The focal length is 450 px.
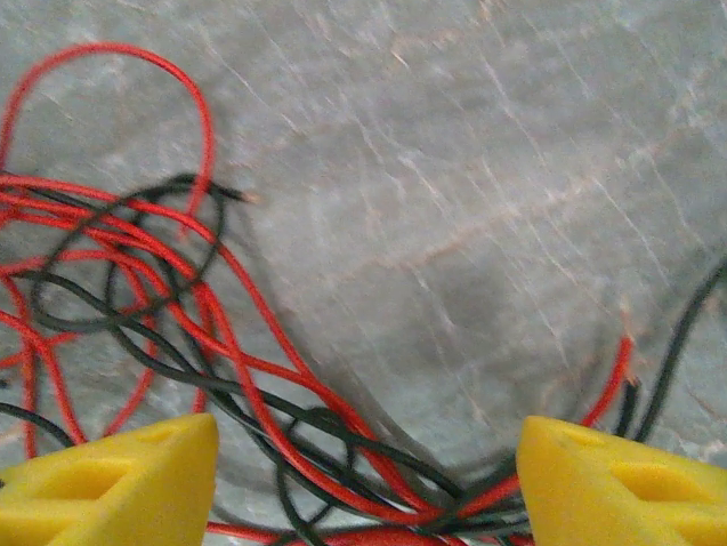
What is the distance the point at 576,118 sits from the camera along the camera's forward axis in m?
0.138

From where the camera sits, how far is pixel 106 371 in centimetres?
16.6

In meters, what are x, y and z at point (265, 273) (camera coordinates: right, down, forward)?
(-0.034, 0.000, 0.155)

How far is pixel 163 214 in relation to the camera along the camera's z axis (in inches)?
6.11

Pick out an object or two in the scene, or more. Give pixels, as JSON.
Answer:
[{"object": "cables", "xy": [136, 286]}]

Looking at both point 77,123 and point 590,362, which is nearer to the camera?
point 590,362

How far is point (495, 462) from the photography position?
138mm

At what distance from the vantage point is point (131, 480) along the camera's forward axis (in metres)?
0.066

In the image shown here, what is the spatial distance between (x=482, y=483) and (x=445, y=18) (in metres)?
0.149

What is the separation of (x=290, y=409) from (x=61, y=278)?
100 mm

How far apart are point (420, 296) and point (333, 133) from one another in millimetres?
63

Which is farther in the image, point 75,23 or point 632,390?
point 75,23

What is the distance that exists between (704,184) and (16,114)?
248mm

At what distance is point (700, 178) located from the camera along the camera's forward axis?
0.427 feet

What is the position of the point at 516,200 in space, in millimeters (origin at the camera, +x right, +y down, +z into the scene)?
(48, -23, 140)

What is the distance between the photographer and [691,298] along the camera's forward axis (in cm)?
12.9

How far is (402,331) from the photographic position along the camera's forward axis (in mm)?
146
